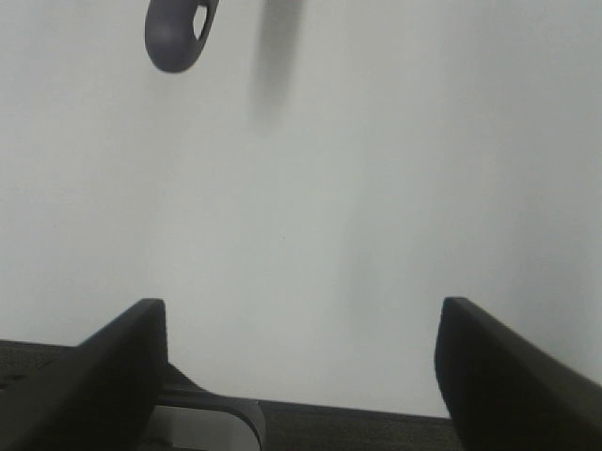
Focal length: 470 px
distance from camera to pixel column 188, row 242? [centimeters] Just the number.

35.3

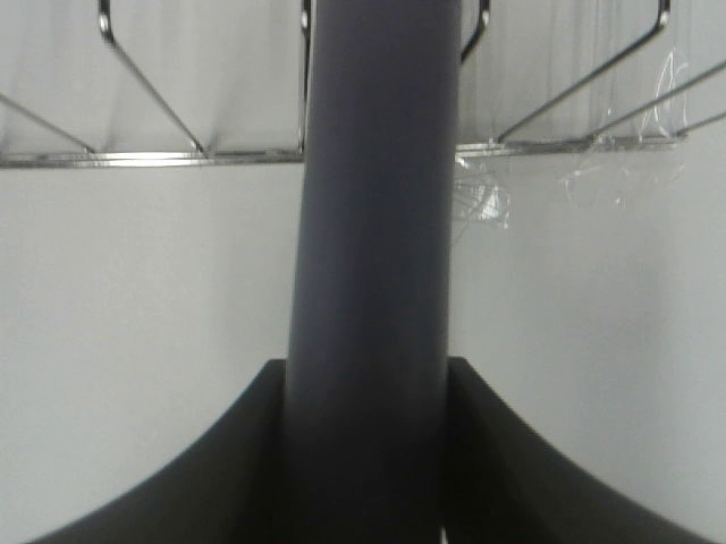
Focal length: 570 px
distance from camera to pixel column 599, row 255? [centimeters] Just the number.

23.1

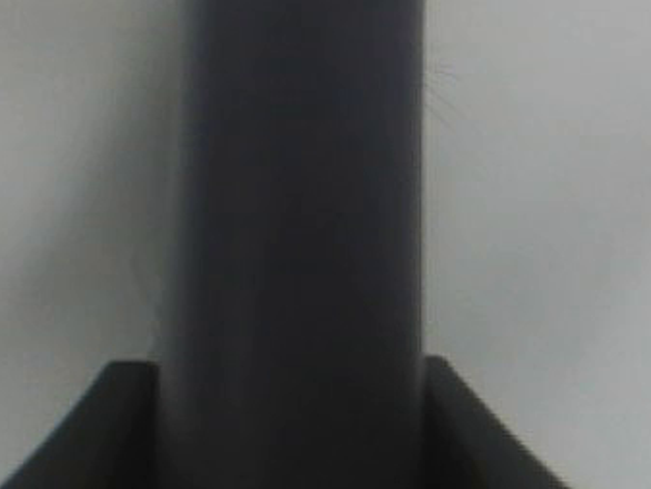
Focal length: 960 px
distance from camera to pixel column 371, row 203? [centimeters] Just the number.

10.1

